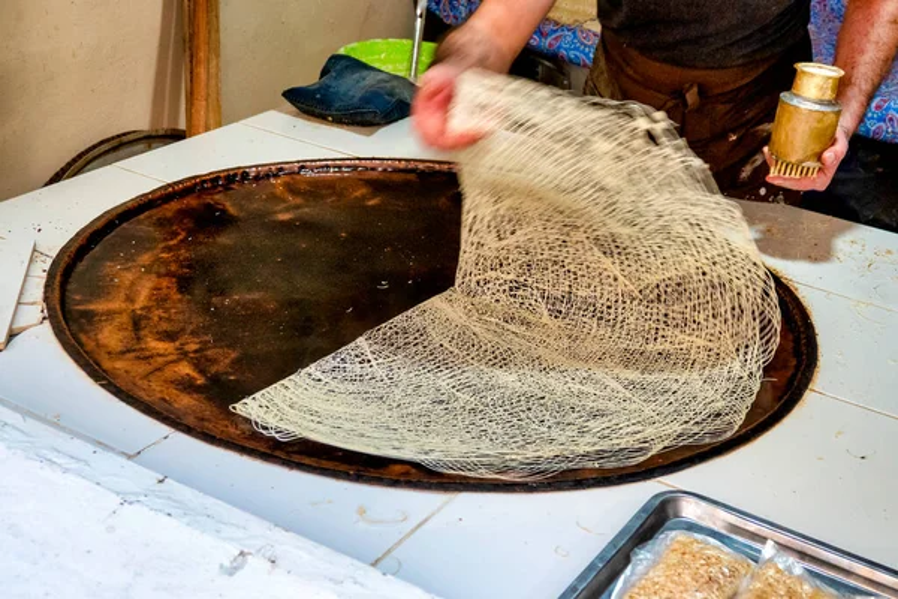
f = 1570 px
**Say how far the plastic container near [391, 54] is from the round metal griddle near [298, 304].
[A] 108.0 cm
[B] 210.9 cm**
A

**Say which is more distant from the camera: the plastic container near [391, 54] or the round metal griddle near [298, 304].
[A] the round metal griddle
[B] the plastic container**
B

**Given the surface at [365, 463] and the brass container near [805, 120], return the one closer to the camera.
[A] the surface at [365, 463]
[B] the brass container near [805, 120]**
A

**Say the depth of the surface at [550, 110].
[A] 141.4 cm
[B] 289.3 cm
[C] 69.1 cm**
A

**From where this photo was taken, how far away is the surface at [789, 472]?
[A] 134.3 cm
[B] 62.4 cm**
A

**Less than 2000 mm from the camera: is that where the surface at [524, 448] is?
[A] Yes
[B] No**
A

